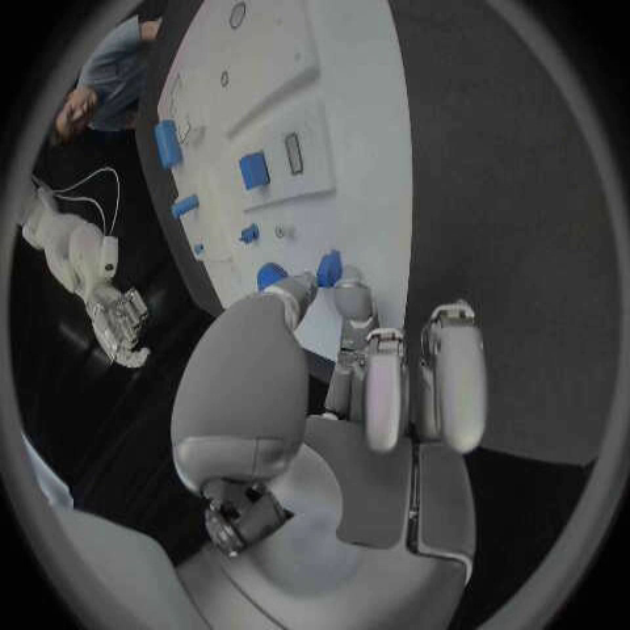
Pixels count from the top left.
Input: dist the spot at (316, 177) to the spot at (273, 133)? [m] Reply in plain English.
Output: Going straight from the spot at (316, 177) to the spot at (273, 133) covers 0.047 meters.
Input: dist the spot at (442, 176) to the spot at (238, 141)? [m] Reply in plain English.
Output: Going straight from the spot at (442, 176) to the spot at (238, 141) covers 0.173 meters.
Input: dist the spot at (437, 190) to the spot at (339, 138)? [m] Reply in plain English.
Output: Going straight from the spot at (437, 190) to the spot at (339, 138) covers 0.066 meters.
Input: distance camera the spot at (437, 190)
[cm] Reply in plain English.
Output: From the lens, the spot at (437, 190) is about 8.1 centimeters away.
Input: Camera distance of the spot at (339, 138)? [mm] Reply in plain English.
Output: The range from the camera to the spot at (339, 138) is 94 millimeters.
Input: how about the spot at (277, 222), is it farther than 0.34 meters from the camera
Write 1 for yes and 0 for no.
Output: 0
